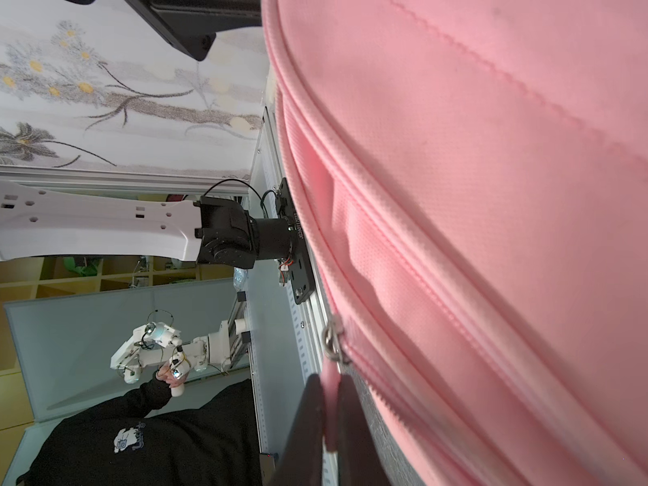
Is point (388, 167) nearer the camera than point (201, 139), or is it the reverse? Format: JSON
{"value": "point (388, 167)"}
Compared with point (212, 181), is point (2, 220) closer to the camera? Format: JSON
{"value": true}
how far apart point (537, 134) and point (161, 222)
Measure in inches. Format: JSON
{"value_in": 14.5}
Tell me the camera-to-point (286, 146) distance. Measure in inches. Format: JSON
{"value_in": 3.6}
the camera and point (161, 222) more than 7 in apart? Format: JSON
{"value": true}
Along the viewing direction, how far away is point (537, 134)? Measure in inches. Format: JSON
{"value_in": 2.3}
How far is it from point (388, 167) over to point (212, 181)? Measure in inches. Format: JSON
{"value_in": 29.0}
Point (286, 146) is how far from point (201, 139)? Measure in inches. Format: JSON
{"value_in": 24.2}
